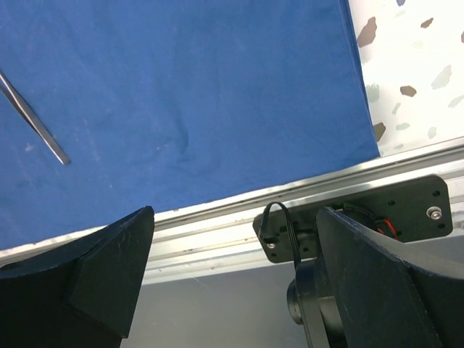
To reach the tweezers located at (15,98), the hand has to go left.
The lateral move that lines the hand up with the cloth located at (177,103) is six centimetres left.
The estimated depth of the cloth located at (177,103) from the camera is twenty-eight centimetres.
